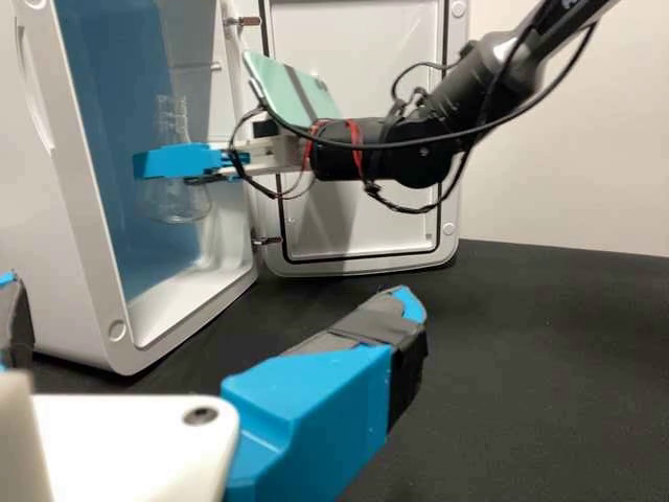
**Quick one: depth of the spot at (406, 466), in m? Round it.**
Approx. 0.33 m.

**Estimate the real-world distance between the spot at (497, 333) and the spot at (75, 334). Use m. Round it.**
Approx. 0.40 m.

**The spot at (497, 333) is how far from the camera, in m? Round it.**
Approx. 0.48 m.

**How much distance separates the camera from the spot at (87, 309), in m? Round it.**
Approx. 0.40 m.

**How far away does the spot at (132, 66) sit from the point where this was shot, in m? Round it.**
Approx. 0.58 m.

